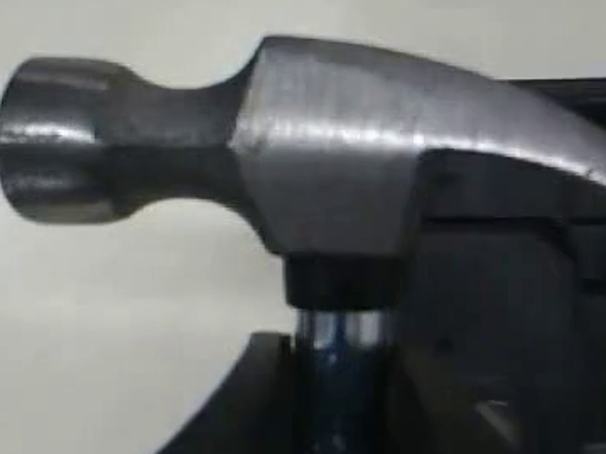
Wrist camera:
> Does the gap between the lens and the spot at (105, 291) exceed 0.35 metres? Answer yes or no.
no
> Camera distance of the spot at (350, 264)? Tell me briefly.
About 0.097 metres.
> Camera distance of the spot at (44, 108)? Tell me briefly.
The spot at (44, 108) sits about 0.095 metres away.
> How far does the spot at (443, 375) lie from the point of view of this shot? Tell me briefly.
Somewhere near 0.104 metres.
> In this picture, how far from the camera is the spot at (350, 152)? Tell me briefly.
The camera is 0.091 metres from the spot at (350, 152).
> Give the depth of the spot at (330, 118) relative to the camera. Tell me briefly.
Around 0.091 metres.
